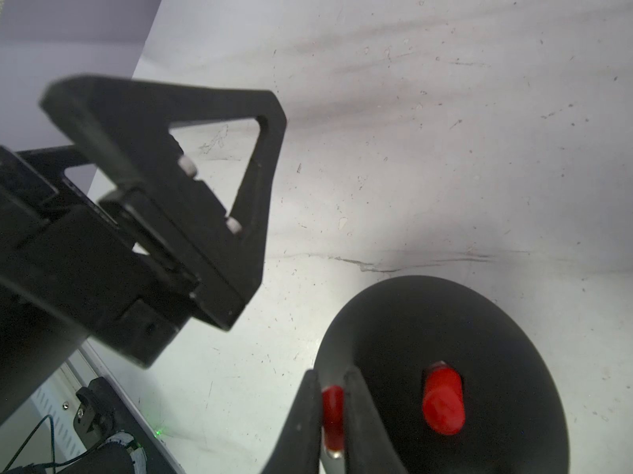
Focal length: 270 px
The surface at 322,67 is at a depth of twenty-five centimetres.
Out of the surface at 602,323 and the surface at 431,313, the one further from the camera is the surface at 602,323.
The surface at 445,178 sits twenty centimetres from the camera.
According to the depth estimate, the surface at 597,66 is seventeen centimetres from the camera.
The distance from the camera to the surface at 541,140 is eighteen centimetres.
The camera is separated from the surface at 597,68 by seventeen centimetres.
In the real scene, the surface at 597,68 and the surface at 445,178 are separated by eleven centimetres, point to point.
